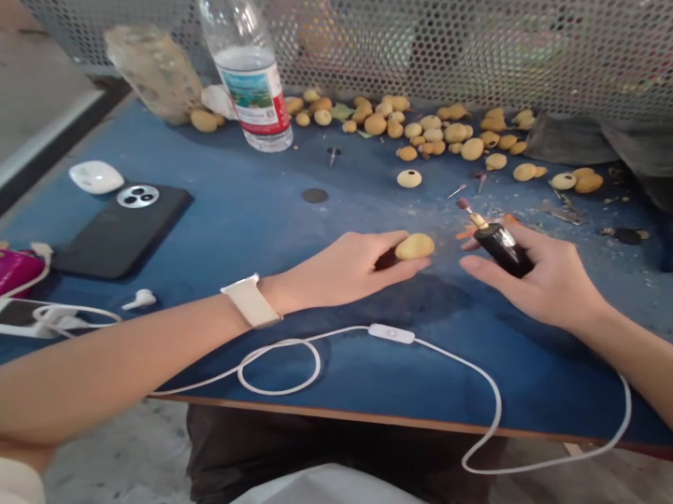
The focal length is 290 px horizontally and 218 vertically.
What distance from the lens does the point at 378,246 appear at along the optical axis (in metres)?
0.317

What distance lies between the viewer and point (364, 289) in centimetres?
29.7

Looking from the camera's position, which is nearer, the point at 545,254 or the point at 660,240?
the point at 545,254

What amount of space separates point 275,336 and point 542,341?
0.847 ft

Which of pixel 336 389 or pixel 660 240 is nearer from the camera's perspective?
pixel 336 389

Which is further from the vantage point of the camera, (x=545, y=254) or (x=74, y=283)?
(x=74, y=283)

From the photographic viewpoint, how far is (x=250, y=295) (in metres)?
0.234

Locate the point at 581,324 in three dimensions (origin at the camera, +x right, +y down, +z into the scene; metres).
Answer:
(0.196, 0.077, 0.210)

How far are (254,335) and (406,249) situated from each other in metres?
0.197

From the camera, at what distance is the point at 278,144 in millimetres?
427

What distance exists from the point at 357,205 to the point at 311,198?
6.1cm

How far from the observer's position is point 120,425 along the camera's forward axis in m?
0.915

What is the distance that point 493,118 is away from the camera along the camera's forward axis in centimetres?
45.2

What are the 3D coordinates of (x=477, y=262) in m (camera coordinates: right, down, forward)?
(0.118, 0.012, 0.234)

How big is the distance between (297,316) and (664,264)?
0.427 metres

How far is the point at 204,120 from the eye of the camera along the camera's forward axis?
456 millimetres

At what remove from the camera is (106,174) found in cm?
39.8

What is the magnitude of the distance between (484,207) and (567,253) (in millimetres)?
166

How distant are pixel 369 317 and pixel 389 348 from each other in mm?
44

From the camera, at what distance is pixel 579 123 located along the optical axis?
451 mm

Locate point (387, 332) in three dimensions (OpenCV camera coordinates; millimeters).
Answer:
(48, 100, 260)
